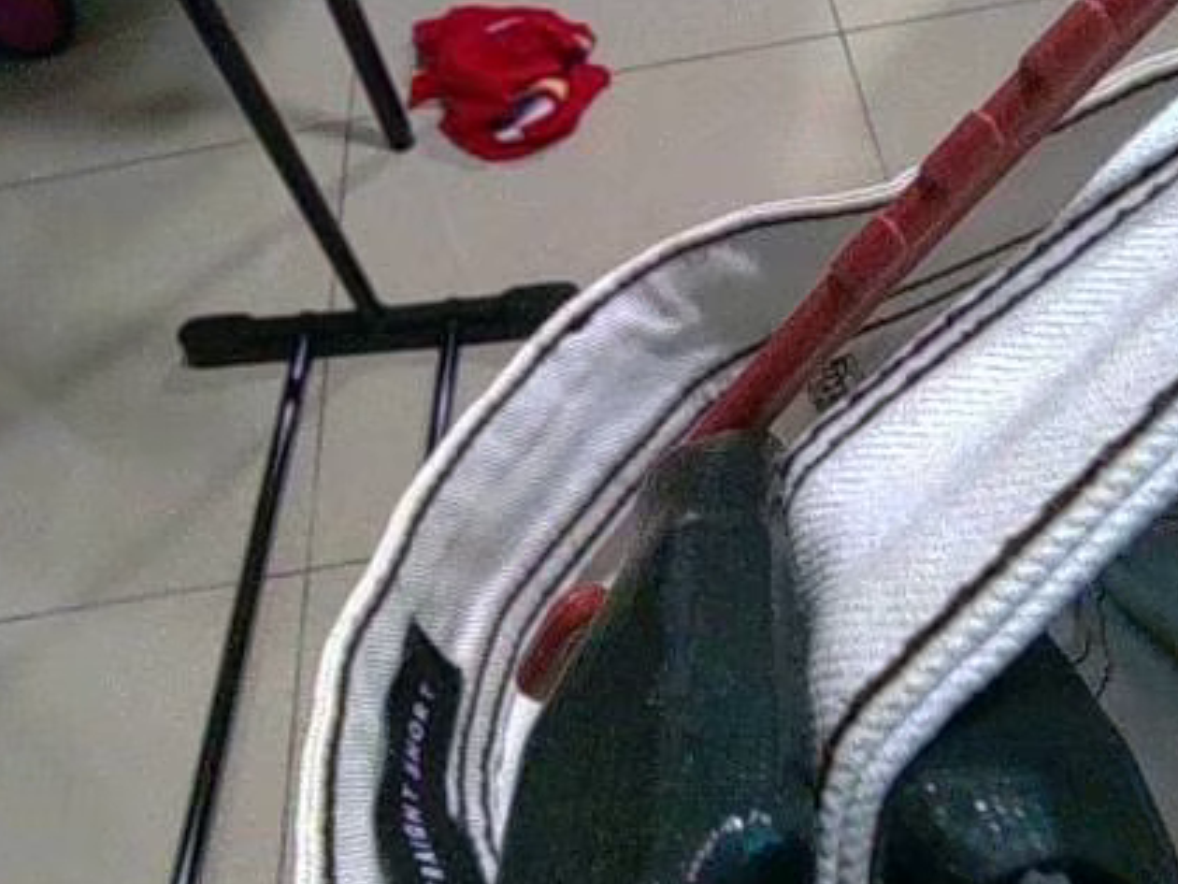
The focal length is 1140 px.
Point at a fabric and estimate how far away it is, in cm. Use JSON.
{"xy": [509, 71], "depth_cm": 108.4}
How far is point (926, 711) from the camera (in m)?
0.057
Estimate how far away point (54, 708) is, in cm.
83.6
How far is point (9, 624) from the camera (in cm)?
87.6
